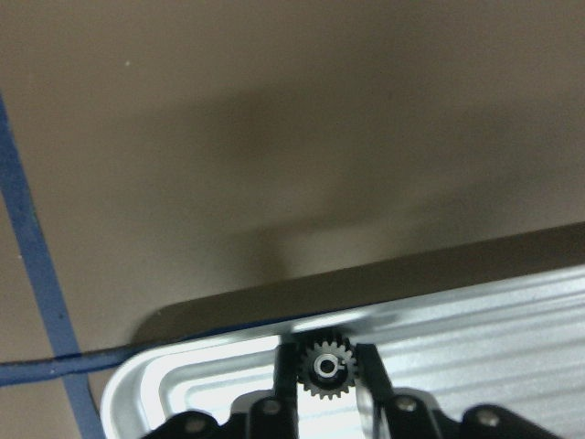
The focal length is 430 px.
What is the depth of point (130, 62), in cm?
13.9
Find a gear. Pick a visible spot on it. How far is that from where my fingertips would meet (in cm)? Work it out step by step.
Where the fingertips would meet: pixel (325, 372), depth ≈ 16.0 cm
Gear: pixel (327, 368), depth ≈ 14.9 cm
Ahead = object depth - fingertip depth = 14.9 - 16.0 = -1.1 cm
Right of the fingertips ≈ 0.0 cm
Down from the fingertips ≈ -0.6 cm
Distance = √(ahead² + right² + down²) = √((-1.1)² + 0.0² + (-0.6)²) = 1.3 cm
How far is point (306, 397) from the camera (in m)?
0.122
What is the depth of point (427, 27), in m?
0.137
